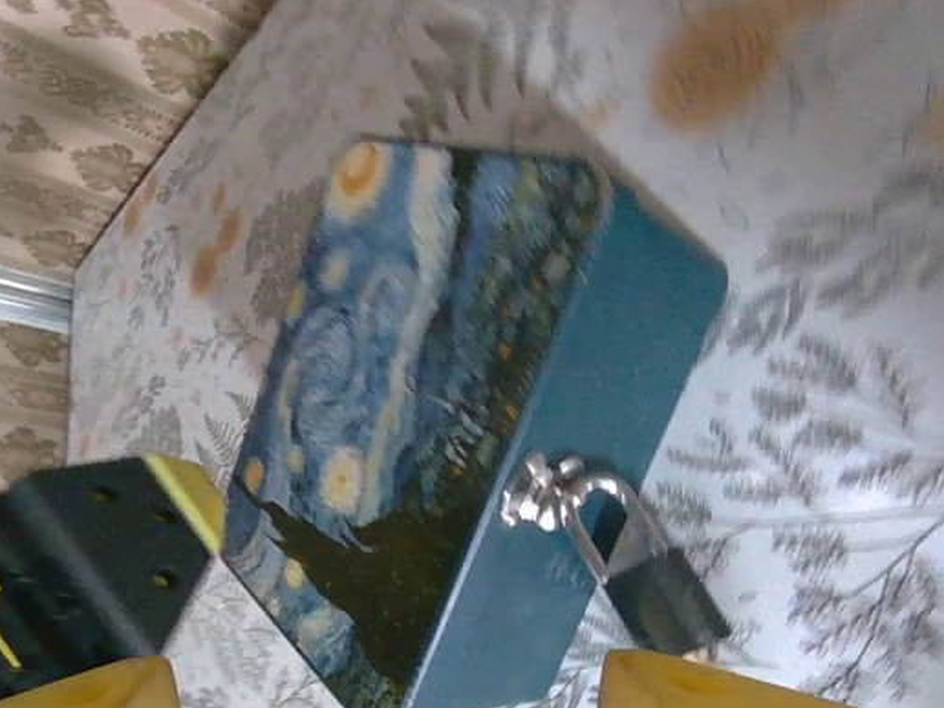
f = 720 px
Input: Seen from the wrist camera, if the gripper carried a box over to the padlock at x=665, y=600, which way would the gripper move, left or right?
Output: Right.
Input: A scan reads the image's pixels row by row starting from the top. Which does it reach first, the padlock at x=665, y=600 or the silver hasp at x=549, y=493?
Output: The silver hasp.
